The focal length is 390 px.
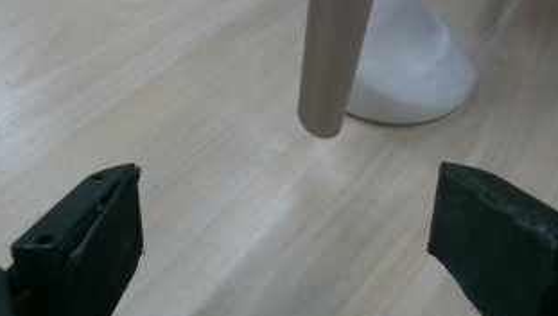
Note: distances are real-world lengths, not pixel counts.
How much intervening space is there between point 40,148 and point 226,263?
104mm

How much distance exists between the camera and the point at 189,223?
0.490ft

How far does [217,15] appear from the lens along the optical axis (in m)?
0.23

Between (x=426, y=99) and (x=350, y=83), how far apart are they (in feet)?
0.22

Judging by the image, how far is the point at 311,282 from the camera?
0.449 feet

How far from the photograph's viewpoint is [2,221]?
0.486 feet

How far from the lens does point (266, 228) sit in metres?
0.15

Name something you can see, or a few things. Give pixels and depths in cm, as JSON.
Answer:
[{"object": "beige curved handle", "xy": [334, 40], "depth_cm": 11.4}, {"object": "jar", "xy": [424, 76], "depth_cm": 18.2}]

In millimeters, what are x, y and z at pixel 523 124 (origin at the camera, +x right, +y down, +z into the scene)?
(109, -15, 181)

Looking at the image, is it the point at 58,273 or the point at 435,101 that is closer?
the point at 58,273

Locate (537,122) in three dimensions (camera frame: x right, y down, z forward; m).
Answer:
(0.116, -0.016, 0.181)

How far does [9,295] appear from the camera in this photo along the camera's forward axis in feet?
0.18

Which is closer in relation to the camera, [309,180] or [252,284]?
[252,284]

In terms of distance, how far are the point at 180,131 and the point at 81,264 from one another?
0.12m

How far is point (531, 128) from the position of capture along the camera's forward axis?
0.18 m

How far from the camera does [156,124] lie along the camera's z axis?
0.18 m

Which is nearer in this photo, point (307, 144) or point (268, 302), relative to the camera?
point (268, 302)
